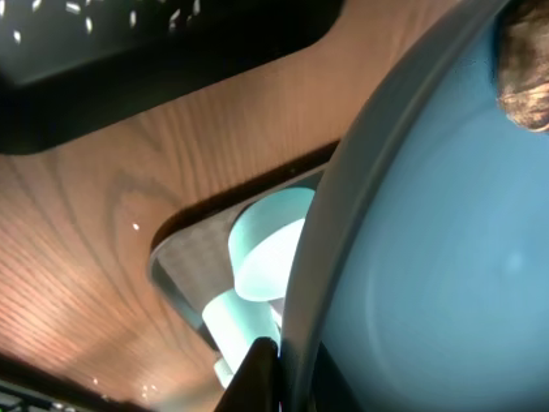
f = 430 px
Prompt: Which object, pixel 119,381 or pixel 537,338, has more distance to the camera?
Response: pixel 119,381

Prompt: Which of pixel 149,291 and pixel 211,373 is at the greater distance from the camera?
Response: pixel 211,373

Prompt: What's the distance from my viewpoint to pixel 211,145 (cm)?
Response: approximately 30.2cm

